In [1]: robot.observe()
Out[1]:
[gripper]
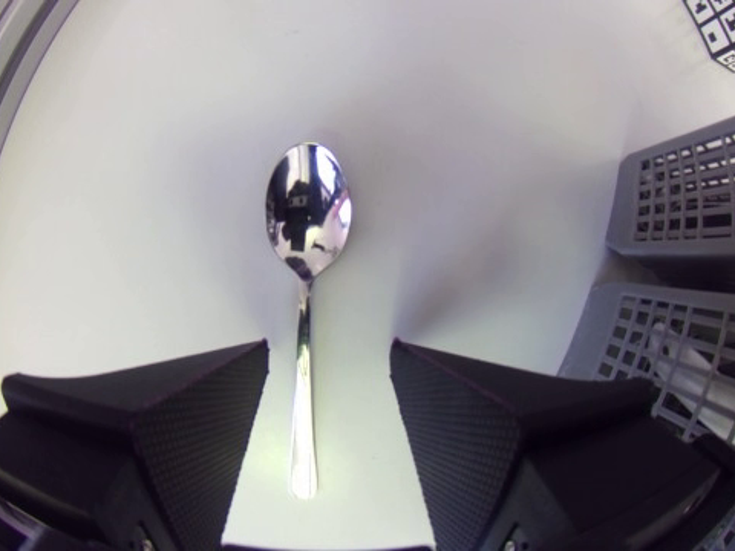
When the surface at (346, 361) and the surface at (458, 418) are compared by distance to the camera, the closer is the surface at (458, 418).
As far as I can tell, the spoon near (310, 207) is 0.119 metres from the camera.
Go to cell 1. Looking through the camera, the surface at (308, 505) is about 0.127 metres away.
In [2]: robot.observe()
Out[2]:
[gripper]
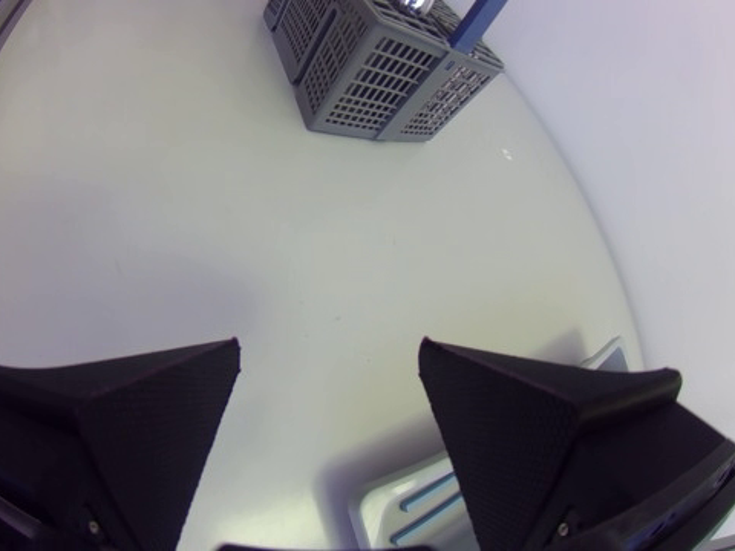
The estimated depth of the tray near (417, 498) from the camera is 0.194 metres.
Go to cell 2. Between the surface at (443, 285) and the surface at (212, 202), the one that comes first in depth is the surface at (212, 202).
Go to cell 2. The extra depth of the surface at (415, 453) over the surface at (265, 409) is 0.035 metres.
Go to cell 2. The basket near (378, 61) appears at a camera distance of 0.209 metres.
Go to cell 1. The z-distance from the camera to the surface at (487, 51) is 0.117 metres.
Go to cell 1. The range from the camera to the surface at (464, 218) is 0.121 metres.
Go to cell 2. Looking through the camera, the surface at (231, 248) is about 0.199 metres away.
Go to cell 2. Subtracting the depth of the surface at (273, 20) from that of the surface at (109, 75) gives -0.106 metres.
